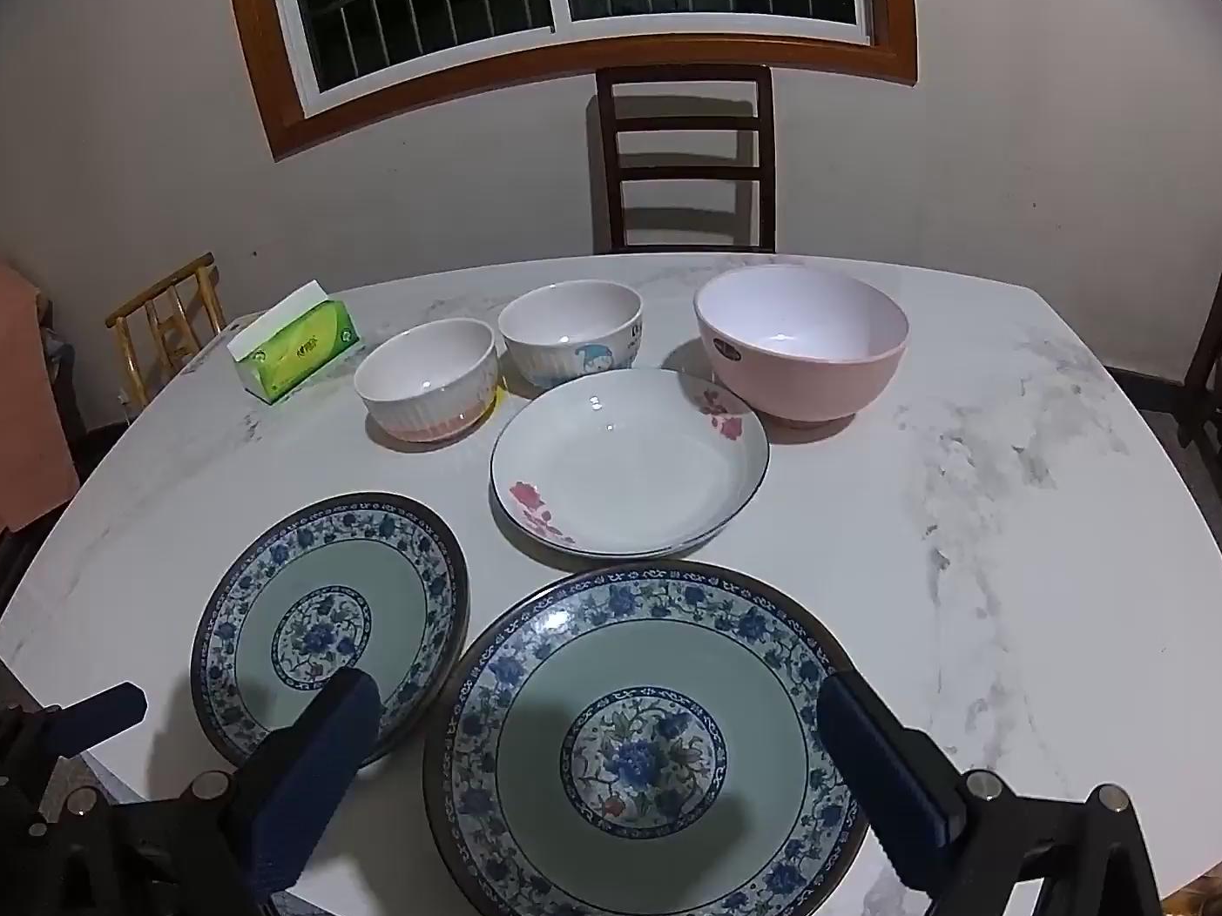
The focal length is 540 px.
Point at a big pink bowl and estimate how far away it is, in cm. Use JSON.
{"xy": [800, 340], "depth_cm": 39.2}
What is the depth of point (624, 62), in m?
0.806
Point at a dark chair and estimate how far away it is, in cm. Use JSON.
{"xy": [683, 164], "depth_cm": 98.9}
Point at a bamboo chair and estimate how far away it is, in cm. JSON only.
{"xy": [162, 319], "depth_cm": 115.9}
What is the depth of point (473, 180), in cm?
104.8
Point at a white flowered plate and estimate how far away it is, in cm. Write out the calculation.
Position in the image: (626, 463)
Endpoints: (490, 477), (769, 452)
Size in the image = √((769 - 490)² + (477 - 452)²) = 280 px
True size ≈ 17.2 cm
Distance = focal length · true size / size in the image = 540 · 17.2 / 280 = 33.2 cm
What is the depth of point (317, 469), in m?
0.405
